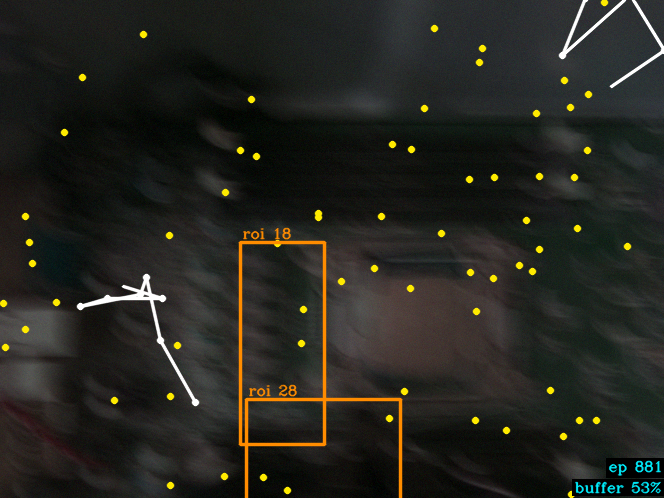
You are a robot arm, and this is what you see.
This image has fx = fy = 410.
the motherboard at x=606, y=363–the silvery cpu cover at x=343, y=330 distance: 11.8 centimetres
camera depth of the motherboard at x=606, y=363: 18.0 centimetres
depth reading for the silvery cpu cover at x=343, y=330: 17.4 centimetres
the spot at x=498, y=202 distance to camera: 18.0 centimetres
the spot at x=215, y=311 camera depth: 17.7 centimetres
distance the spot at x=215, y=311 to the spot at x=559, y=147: 16.0 centimetres
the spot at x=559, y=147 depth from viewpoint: 16.9 centimetres
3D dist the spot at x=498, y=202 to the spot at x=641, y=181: 6.9 centimetres
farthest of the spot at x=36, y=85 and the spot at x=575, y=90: the spot at x=575, y=90
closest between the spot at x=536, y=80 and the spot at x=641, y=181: the spot at x=536, y=80
